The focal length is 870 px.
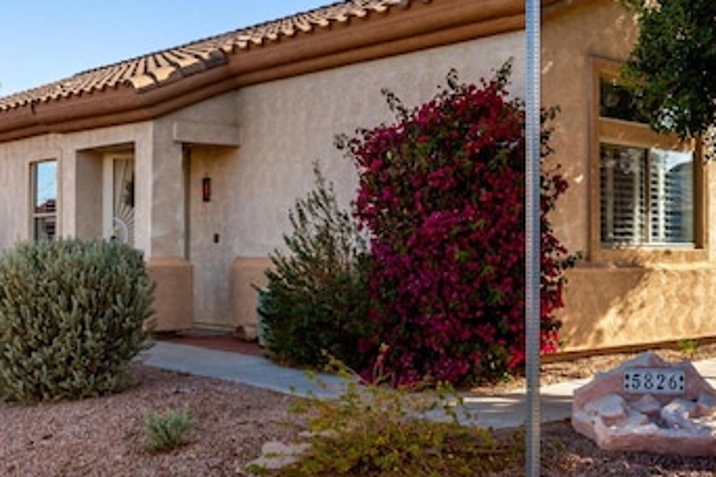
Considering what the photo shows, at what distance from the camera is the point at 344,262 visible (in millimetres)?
9211

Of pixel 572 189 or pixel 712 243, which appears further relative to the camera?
pixel 712 243

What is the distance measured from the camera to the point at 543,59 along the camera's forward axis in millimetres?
8617

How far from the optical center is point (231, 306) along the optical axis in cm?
1194

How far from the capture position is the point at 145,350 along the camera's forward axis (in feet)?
27.8

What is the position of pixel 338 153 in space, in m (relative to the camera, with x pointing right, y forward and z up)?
(-0.23, 10.51, 1.02)

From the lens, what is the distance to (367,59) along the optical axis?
1018 centimetres

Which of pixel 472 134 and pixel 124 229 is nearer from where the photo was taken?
pixel 472 134

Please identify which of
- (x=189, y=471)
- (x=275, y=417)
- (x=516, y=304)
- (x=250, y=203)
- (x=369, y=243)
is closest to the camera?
(x=189, y=471)

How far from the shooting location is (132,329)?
8.09 metres

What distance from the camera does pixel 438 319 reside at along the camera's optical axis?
7.75 m

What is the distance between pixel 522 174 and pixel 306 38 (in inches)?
151

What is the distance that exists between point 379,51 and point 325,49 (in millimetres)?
797

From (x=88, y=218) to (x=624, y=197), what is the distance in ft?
25.1

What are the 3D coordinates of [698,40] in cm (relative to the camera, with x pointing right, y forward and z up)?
(259, 639, 151)

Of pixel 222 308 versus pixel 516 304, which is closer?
pixel 516 304

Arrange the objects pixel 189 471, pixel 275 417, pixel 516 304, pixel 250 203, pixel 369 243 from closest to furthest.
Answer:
1. pixel 189 471
2. pixel 275 417
3. pixel 516 304
4. pixel 369 243
5. pixel 250 203

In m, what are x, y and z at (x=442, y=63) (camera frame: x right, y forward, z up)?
(0.92, 9.36, 1.89)

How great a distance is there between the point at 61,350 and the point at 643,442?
482 cm

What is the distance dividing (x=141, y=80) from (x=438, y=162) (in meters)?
4.64

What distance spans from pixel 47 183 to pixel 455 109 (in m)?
8.41

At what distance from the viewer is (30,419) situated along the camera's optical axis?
7.31m

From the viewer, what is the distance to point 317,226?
1015 centimetres
